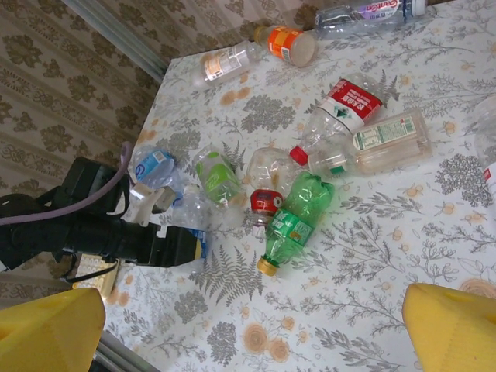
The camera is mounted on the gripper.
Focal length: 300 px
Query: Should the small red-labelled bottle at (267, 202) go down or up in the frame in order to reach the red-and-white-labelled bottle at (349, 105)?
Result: Up
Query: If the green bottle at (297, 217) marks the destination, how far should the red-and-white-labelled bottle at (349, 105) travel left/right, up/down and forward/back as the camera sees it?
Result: 0.088 meters left, 0.168 meters down, 0.046 meters back
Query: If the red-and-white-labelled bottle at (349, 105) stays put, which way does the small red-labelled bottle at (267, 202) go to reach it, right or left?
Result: Right
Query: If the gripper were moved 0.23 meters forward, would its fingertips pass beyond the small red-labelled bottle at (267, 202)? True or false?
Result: False
